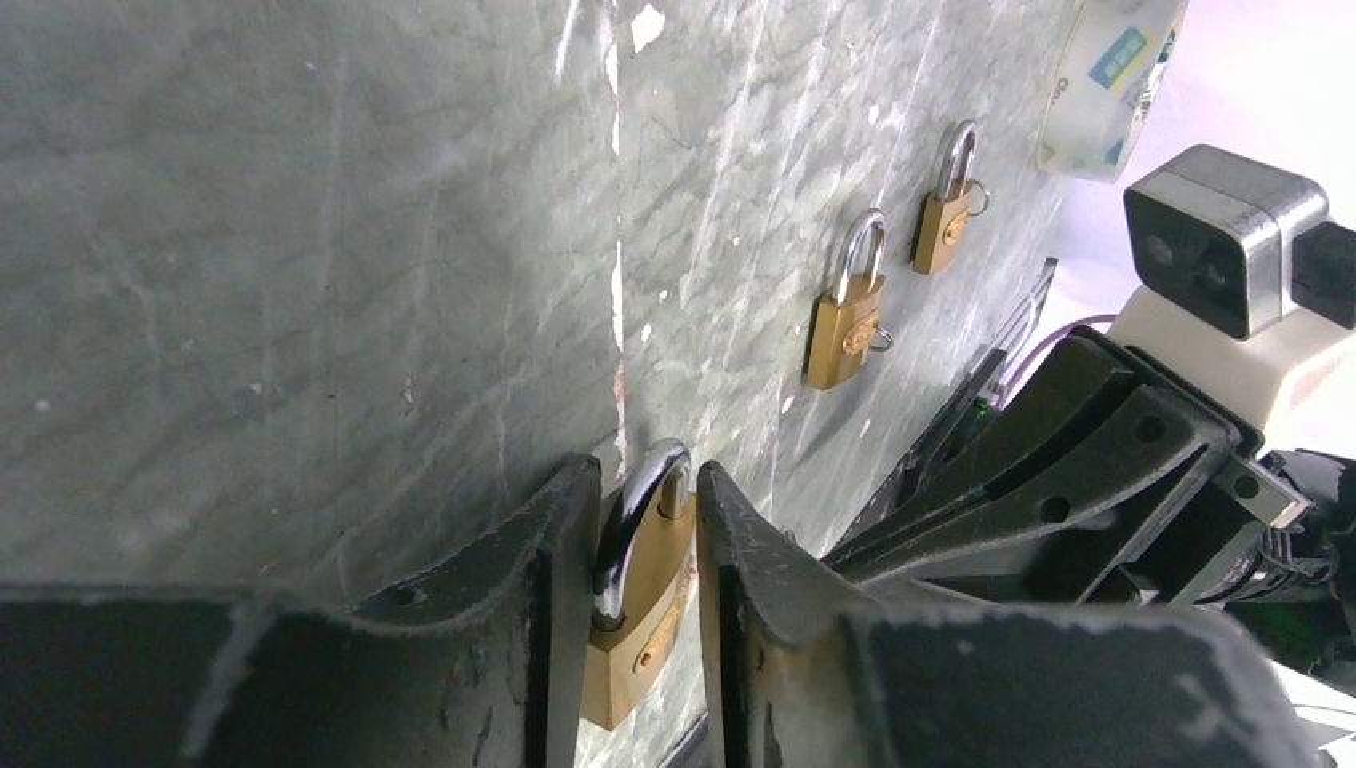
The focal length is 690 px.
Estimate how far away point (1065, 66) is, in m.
0.393
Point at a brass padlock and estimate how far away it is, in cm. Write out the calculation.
Pixel: (845, 332)
Edge pixels: (845, 380), (872, 208)
Size in pixels = √((872 − 845)² + (380 − 208)²) = 174 px
Real size ≈ 5.9 cm
Depth = focal length × real size / size in pixels = 690 × 5.9 / 174 = 23.4 cm
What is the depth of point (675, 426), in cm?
17.9
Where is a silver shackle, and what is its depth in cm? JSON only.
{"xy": [873, 224], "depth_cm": 22.7}
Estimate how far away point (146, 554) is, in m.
0.083
